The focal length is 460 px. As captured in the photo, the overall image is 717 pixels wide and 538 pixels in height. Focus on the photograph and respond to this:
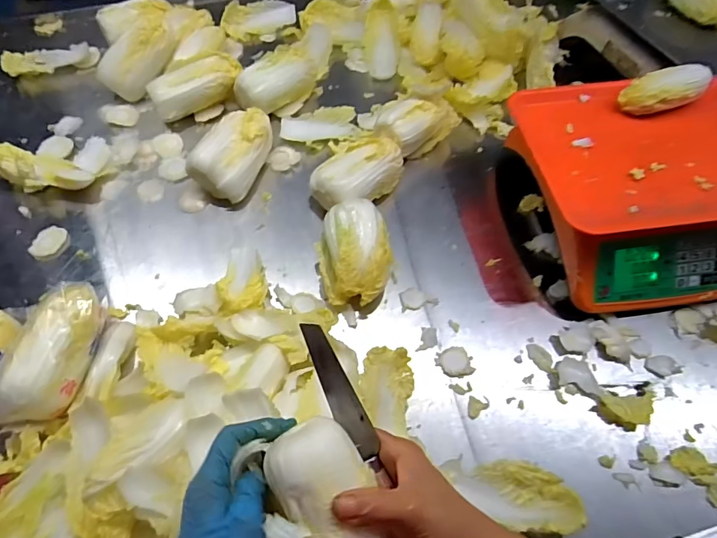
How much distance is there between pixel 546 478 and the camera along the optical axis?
1.491 feet

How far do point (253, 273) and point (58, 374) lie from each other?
0.233 meters

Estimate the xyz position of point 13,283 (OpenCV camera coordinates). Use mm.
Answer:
(-437, 19, 562)

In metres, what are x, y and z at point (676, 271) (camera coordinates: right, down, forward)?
(0.367, 0.003, 0.549)

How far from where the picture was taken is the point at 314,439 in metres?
0.316

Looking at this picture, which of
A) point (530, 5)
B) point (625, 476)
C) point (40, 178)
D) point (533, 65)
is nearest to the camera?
point (625, 476)

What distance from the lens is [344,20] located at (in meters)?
0.818

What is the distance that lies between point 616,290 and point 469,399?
217 millimetres

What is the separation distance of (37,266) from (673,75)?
32.48 inches

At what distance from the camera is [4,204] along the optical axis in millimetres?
616

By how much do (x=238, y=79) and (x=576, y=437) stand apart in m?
0.644

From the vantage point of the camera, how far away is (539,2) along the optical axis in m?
0.898

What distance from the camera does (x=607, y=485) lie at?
471 mm

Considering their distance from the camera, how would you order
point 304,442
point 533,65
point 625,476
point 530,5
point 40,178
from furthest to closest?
point 530,5, point 533,65, point 40,178, point 625,476, point 304,442

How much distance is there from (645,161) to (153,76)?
69.0 cm

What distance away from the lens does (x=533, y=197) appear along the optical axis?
65.4 cm

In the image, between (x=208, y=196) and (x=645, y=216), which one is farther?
(x=208, y=196)

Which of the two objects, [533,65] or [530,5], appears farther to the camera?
[530,5]

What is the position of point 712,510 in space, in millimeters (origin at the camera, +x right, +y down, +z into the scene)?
(339, 232, 457)

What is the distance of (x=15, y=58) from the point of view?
74.1 cm

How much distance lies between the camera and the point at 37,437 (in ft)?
1.467

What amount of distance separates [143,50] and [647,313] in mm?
780
